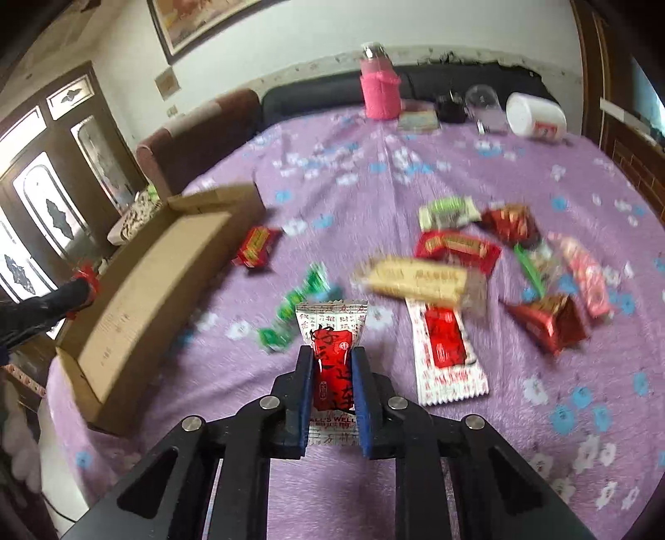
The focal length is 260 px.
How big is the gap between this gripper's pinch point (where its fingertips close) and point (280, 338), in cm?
5.6

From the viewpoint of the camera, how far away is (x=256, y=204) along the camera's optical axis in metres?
0.29

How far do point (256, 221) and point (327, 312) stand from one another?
198 mm

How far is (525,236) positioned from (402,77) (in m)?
1.41

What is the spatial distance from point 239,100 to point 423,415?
6.459 ft

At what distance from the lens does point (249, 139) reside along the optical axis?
1528 mm

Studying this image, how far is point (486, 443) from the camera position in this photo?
0.05 metres

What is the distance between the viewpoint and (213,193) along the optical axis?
0.31 m

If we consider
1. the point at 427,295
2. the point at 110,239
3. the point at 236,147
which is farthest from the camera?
the point at 110,239

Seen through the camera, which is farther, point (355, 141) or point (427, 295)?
point (355, 141)

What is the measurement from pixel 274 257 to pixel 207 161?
1453mm

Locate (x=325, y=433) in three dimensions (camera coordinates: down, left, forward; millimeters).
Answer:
(68, 1, 105)

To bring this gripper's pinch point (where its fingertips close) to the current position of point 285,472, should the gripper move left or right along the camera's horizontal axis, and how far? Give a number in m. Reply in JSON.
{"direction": "left", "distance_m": 0.026}

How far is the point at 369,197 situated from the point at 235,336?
0.19 metres

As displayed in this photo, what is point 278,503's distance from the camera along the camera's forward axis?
0.10 m

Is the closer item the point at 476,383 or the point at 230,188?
the point at 476,383

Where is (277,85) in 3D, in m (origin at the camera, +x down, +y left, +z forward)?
(-1.472, 0.373, 1.412)

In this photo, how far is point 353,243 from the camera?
225 millimetres

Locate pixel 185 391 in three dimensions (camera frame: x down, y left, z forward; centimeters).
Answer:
(8.1, 11.0, 16.3)

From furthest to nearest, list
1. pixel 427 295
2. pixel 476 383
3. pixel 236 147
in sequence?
1. pixel 236 147
2. pixel 427 295
3. pixel 476 383

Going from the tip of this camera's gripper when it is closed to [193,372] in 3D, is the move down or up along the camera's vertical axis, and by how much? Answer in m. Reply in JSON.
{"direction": "down", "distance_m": 0.032}

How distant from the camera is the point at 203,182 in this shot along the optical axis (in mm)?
441

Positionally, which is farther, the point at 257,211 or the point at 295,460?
the point at 257,211

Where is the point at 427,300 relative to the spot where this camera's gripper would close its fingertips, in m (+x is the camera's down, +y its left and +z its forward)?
(-0.027, -0.063, 0.027)

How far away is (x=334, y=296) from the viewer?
7.39 inches

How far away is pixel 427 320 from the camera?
0.15 meters

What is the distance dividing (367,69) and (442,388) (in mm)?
575
